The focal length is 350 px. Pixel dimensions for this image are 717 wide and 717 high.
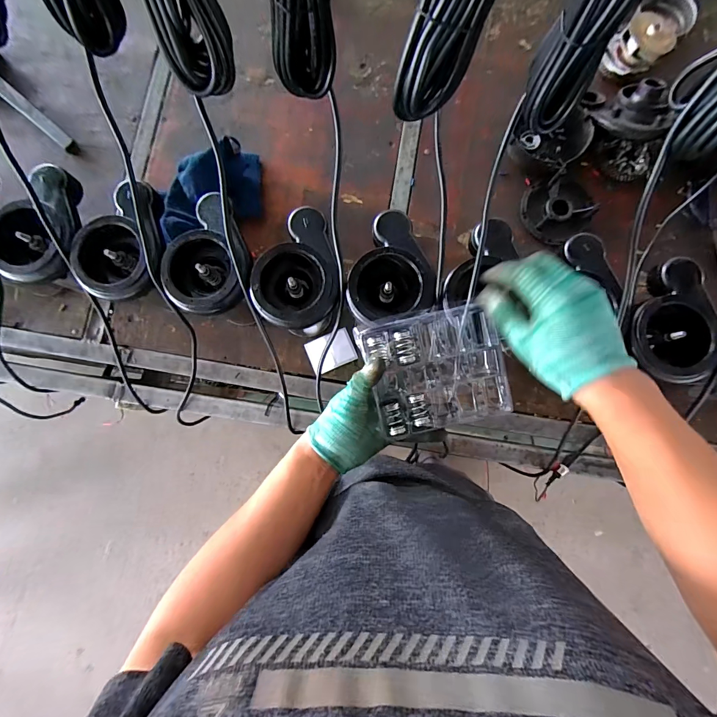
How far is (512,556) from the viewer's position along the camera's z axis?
0.269 metres

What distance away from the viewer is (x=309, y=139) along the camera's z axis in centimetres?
70.5

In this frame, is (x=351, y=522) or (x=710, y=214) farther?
(x=710, y=214)

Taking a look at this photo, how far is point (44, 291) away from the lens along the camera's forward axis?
0.665 metres

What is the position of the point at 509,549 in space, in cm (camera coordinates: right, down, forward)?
(11.9, 15.1, 27.9)

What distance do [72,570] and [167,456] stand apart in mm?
513

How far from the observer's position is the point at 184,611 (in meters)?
0.328

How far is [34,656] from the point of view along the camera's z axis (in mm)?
1282

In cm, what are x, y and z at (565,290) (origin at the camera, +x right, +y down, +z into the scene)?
(17.5, -5.8, 29.8)

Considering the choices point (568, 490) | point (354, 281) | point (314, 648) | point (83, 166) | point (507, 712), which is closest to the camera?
point (507, 712)

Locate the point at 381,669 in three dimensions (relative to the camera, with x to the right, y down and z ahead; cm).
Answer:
(1.2, 16.6, 18.8)

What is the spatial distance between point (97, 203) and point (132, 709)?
0.763 m

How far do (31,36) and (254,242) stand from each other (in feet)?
2.119

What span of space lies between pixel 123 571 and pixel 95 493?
0.309 metres

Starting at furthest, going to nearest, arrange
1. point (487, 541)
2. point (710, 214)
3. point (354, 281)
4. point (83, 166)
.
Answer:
point (83, 166), point (710, 214), point (354, 281), point (487, 541)

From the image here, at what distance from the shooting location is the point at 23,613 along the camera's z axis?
122.9 centimetres

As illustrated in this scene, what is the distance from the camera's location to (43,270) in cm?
50.3

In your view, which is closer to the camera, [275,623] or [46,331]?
[275,623]

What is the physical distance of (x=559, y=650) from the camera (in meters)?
0.191

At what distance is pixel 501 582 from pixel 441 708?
0.094 metres

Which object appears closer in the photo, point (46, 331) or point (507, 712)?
point (507, 712)

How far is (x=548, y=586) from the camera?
0.777 feet

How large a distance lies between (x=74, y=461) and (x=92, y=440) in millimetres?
112
